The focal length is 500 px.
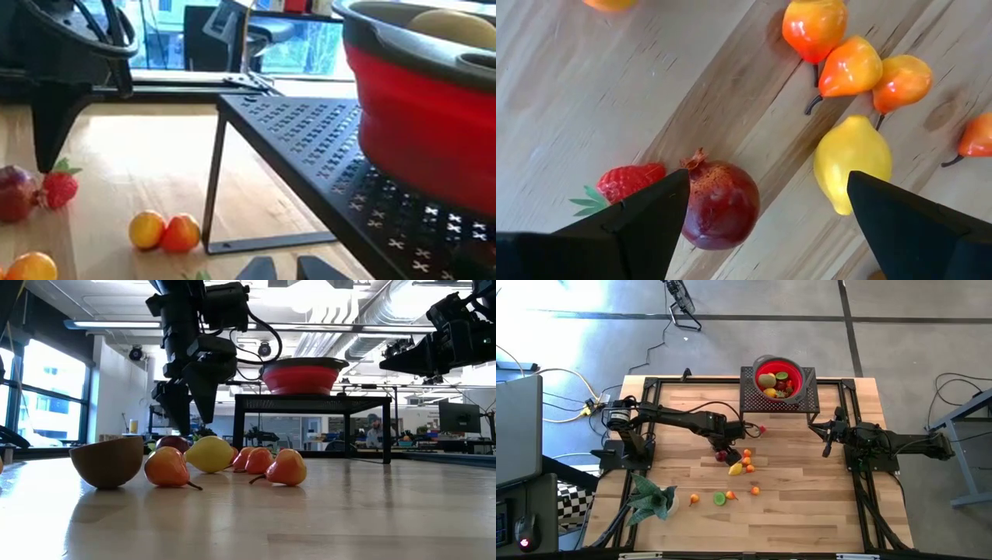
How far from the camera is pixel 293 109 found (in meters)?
0.357

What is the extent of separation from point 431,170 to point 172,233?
0.235 m

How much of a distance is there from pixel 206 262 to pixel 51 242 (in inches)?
5.00

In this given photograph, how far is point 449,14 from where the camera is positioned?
288 millimetres

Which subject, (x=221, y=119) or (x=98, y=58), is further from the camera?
(x=221, y=119)

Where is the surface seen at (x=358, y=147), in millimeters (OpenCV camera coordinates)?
(67, 5, 302)

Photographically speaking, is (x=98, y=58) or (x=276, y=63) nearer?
(x=98, y=58)

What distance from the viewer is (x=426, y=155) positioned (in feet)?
0.729

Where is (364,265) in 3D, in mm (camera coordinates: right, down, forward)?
(48, 52, 201)

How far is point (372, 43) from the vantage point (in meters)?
0.208

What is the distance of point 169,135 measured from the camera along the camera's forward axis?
0.655 metres

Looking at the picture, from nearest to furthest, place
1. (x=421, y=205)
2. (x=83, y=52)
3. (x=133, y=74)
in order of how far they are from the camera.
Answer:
(x=421, y=205) → (x=83, y=52) → (x=133, y=74)

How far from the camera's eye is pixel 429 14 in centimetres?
29.4

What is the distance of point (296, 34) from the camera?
3504 mm

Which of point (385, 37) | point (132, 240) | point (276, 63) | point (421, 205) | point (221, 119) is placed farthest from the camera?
point (276, 63)

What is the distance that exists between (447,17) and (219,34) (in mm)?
3056

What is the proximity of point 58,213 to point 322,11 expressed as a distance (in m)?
2.351

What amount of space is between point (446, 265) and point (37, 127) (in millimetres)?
342

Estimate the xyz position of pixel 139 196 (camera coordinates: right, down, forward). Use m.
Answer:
(-0.107, 0.057, 0.489)

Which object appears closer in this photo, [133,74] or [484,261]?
[484,261]

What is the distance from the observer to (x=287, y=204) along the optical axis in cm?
51.7

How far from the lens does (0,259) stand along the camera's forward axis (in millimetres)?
367

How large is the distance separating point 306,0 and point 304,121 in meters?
2.375
